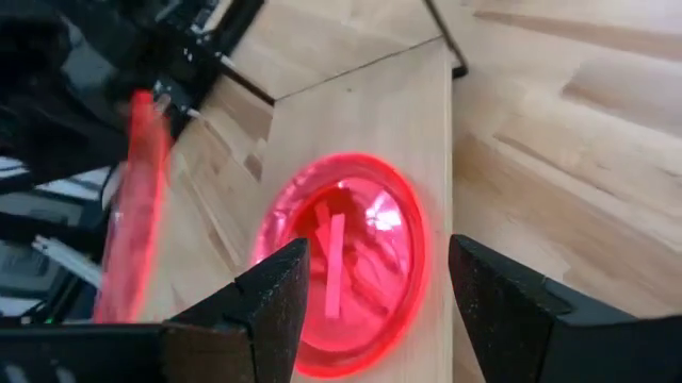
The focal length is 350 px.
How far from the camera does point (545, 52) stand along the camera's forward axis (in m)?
0.263

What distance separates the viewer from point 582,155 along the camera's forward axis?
0.740 ft

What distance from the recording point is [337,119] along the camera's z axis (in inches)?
12.25

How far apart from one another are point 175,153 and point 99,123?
383 mm

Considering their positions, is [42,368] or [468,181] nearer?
[42,368]

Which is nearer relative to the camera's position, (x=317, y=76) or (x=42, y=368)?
(x=42, y=368)

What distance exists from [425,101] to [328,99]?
0.105 meters

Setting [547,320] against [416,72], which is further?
[416,72]

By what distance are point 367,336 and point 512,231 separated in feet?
0.400

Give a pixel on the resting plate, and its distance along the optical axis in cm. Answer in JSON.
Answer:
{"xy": [341, 256], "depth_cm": 24.9}

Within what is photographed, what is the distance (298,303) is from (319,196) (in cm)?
19.3

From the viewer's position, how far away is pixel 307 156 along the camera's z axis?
320 mm

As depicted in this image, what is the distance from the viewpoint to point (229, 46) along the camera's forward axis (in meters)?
0.595

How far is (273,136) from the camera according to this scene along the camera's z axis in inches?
14.22

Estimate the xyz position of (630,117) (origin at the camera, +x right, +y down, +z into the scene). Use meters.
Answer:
(0.179, -0.048, 0.216)

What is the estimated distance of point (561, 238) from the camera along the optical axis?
0.717ft

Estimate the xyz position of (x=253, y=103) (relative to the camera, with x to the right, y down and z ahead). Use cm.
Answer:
(-13.6, -13.0, 49.9)

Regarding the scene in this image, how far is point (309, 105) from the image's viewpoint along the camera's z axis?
34.2cm
